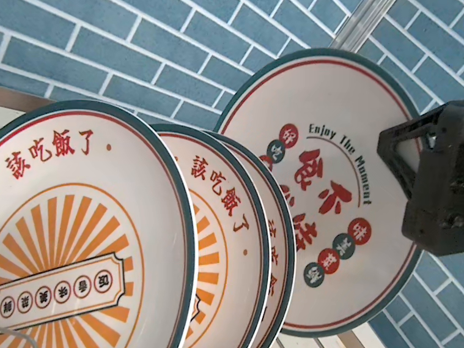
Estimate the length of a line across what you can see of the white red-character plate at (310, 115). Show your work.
True size: about 19.1 cm
Opposite edges: (295, 53), (378, 310)
Size in pixels = sqrt((378 - 295)^2 + (310 - 53)^2) = 270 px
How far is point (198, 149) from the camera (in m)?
0.273
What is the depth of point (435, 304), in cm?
67.4
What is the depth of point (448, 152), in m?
0.187
